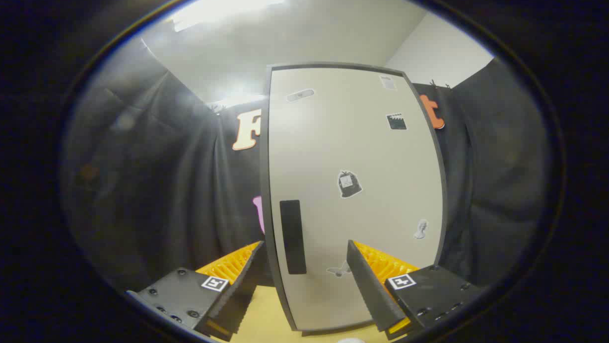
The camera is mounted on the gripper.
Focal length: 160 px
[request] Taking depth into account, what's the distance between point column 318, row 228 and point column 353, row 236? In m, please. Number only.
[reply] 0.056
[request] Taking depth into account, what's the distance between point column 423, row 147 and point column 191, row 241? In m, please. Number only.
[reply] 0.989
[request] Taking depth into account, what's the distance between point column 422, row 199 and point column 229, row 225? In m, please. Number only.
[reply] 0.878
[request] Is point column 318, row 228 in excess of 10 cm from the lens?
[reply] yes
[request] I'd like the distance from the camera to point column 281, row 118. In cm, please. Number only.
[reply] 26.4
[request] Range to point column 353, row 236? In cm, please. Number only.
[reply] 22.0
